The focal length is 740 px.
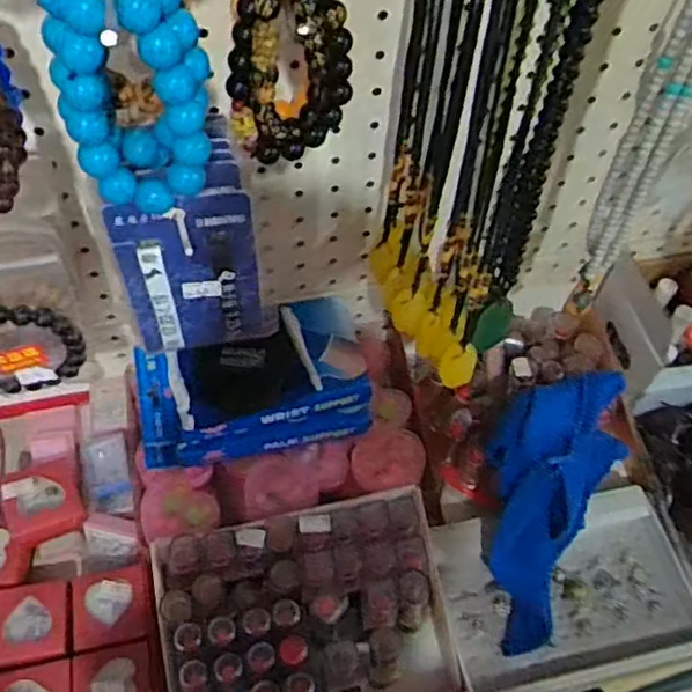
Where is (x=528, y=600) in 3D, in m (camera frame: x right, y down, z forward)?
(0.135, 0.188, 0.548)

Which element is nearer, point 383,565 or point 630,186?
point 630,186

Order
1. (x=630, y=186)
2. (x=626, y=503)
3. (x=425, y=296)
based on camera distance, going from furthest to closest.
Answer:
(x=626, y=503)
(x=425, y=296)
(x=630, y=186)

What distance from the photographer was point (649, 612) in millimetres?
566

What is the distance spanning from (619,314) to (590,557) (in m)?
0.21

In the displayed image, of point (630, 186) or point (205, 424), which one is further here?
point (205, 424)

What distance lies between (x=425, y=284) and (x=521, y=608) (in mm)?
256

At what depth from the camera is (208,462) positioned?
1.818ft

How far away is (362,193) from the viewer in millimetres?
513

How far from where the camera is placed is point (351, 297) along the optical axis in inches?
23.82

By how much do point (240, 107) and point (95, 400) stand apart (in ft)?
1.16

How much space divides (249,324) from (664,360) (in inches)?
13.90

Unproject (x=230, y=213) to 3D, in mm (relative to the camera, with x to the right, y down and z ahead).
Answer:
(-59, -68, 378)

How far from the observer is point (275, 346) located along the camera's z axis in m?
0.53

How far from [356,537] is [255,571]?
0.07m

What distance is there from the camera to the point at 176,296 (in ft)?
1.37

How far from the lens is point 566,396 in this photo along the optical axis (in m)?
0.54

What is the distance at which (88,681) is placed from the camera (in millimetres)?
499

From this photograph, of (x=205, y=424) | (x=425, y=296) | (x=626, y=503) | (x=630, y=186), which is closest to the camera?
(x=630, y=186)

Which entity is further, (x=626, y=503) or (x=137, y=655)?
(x=626, y=503)

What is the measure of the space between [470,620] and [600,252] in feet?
0.95

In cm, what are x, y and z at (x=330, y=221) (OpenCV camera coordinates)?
(-1.1, -8.9, 52.8)

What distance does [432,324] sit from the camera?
18.79 inches
